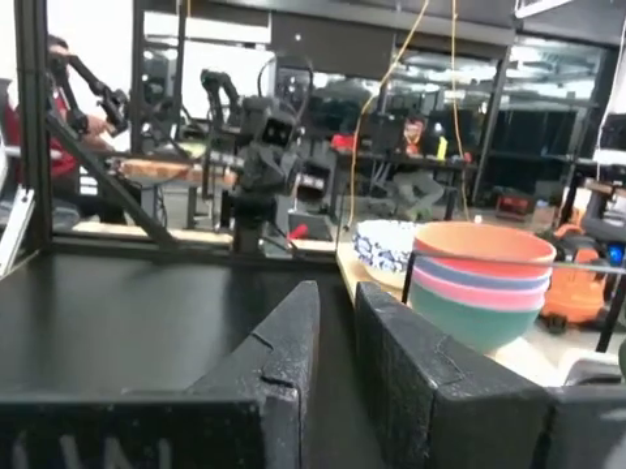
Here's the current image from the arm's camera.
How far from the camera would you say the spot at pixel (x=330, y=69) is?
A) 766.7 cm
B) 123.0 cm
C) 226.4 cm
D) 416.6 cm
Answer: D)
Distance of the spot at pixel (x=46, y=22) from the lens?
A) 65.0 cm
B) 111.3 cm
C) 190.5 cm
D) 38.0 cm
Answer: A)
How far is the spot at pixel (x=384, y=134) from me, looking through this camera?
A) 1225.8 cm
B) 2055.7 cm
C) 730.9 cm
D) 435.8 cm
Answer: D)
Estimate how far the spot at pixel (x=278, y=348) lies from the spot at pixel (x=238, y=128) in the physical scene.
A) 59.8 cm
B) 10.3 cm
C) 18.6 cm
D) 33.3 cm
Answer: A)
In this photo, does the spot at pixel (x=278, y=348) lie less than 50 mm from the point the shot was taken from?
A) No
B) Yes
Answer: A)
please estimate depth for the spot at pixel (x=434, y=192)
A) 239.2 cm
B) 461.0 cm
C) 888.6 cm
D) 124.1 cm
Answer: B)
